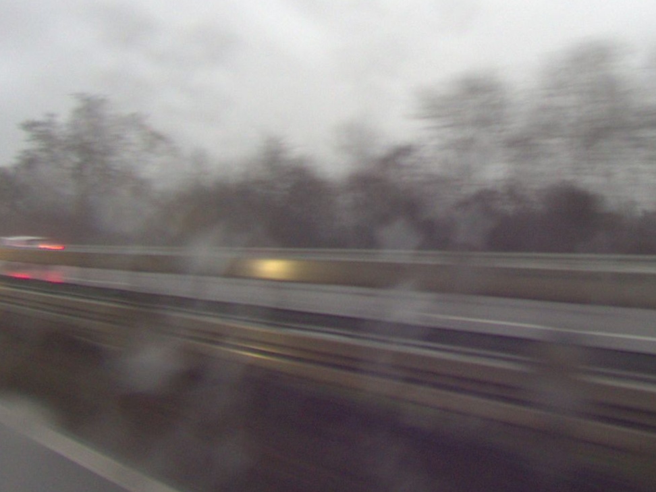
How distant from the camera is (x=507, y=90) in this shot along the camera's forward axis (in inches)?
947

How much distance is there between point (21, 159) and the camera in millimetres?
50450

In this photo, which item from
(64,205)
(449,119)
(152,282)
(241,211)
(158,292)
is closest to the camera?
(152,282)

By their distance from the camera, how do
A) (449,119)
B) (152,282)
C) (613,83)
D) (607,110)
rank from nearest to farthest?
(152,282)
(607,110)
(613,83)
(449,119)

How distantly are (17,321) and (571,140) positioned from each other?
18353 mm

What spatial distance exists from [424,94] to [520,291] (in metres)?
23.0

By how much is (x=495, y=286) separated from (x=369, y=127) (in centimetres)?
3794

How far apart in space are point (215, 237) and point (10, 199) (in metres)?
28.6

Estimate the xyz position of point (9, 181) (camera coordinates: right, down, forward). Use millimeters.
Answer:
(-26078, -5343, 61583)

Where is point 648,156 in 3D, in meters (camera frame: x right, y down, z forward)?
(10.21, -2.78, 20.03)

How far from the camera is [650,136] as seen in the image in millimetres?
19610

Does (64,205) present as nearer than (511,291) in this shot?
No

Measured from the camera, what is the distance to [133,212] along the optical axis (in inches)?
1838

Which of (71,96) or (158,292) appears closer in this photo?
(158,292)

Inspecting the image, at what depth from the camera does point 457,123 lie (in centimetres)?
2485

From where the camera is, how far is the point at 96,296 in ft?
28.4

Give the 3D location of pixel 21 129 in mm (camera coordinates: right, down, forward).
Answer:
(-21024, -8041, 51256)

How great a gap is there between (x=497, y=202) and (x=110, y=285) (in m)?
18.1

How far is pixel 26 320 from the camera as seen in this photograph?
1199cm

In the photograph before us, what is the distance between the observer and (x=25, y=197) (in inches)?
2465

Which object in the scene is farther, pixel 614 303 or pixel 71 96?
pixel 71 96

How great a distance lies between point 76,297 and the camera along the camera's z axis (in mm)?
8704

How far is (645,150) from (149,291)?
852 inches
